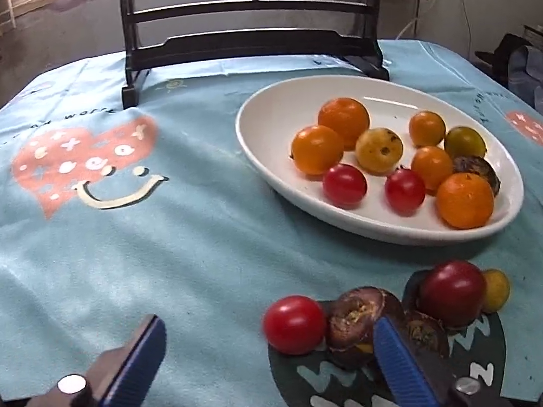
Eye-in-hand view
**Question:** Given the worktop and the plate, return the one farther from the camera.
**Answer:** plate

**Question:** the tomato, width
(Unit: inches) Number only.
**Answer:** 1.2

